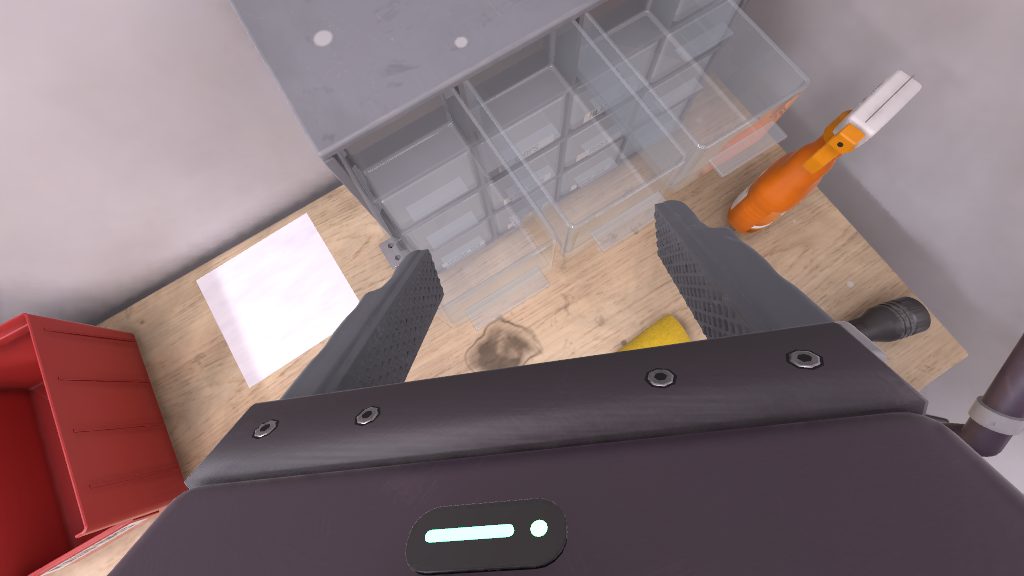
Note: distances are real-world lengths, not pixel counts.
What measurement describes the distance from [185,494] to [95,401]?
55.9cm

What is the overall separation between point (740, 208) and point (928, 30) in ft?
0.959

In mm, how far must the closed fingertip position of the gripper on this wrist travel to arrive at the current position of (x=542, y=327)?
354

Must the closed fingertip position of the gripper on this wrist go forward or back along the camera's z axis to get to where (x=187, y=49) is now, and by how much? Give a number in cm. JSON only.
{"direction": "forward", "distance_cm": 17.1}

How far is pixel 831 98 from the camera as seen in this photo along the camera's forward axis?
2.090 ft

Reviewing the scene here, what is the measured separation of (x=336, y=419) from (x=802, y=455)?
0.071 metres

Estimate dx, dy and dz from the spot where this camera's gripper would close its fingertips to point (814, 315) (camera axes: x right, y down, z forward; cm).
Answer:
(4.9, 2.1, -9.8)

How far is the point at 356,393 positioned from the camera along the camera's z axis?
8.2 centimetres

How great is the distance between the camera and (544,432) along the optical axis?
0.062 metres

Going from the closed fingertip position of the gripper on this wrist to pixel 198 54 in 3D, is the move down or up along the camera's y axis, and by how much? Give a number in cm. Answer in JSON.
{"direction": "up", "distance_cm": 18.5}

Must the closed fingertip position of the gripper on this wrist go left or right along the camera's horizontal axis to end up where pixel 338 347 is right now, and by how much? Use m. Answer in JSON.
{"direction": "left", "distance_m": 0.064}

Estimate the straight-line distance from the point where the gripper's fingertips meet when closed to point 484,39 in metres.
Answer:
0.176

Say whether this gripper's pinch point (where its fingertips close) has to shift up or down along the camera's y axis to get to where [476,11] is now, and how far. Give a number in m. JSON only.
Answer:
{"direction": "up", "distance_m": 0.169}

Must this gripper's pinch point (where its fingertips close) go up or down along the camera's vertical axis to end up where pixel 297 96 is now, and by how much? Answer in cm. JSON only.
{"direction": "up", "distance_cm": 10.8}

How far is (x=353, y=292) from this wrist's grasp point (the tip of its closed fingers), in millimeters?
431

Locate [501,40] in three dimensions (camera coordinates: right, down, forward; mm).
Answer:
(-7, -162, 276)

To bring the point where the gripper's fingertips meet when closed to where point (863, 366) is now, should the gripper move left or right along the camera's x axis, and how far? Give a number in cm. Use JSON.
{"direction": "right", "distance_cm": 3.6}

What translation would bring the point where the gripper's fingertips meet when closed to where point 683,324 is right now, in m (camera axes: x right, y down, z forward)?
(0.200, 0.061, 0.340)

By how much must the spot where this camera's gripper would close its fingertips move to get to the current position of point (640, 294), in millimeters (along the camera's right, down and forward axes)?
(150, 24, 351)

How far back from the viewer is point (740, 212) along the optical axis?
518 mm
